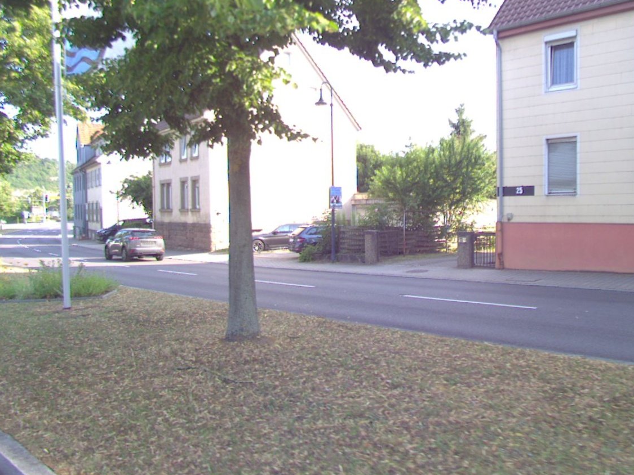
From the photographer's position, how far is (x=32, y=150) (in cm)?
1615

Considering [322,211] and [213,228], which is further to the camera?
[213,228]

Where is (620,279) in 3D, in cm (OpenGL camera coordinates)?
(745, -102, -1305)

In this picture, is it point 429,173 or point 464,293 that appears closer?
point 464,293

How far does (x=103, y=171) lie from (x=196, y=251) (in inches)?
878

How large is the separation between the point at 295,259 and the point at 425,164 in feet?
23.2

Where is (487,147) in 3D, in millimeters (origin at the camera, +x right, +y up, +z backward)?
(7802, 4031, -24954)

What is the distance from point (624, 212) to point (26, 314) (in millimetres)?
13511

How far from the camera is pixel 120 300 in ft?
37.0

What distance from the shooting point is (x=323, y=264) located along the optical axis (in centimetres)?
2190

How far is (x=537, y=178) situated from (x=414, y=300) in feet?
22.3

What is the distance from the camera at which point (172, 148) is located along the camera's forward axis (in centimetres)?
834

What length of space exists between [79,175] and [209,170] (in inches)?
1367

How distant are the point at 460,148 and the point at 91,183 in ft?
132

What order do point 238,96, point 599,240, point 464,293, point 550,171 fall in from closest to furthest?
point 238,96
point 464,293
point 599,240
point 550,171

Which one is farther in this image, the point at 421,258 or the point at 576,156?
the point at 421,258

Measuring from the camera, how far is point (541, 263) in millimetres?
15552

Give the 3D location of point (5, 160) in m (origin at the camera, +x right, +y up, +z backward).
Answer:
(-7.77, 1.90, -15.21)

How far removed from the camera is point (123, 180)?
5104 cm

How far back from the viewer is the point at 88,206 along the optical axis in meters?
58.0

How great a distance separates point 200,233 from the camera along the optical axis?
31535 mm

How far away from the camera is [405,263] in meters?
20.2

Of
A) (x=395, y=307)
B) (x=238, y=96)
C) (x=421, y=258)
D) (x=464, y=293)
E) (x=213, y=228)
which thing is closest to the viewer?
(x=238, y=96)
